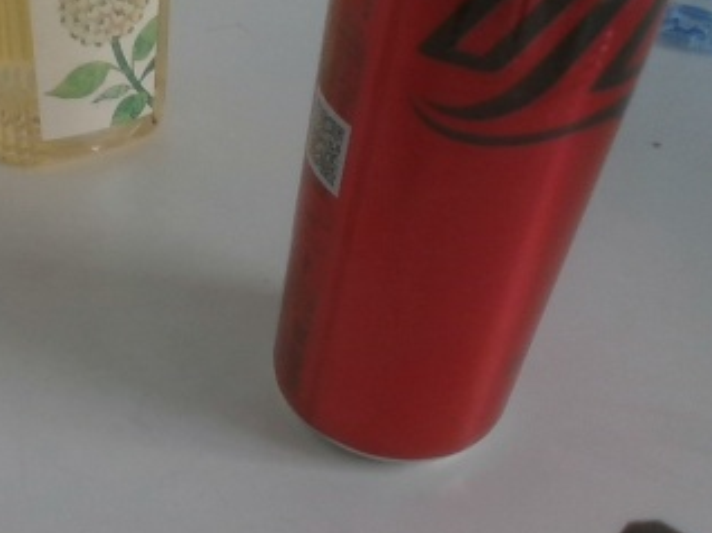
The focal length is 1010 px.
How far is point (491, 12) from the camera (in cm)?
15.7
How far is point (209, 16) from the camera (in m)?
0.393
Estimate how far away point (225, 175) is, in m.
0.316
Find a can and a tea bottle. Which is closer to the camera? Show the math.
Can: at (464, 195), depth ≈ 18.3 cm
Tea bottle: at (50, 61), depth ≈ 28.7 cm
Depths: 18.3 < 28.7
Answer: can
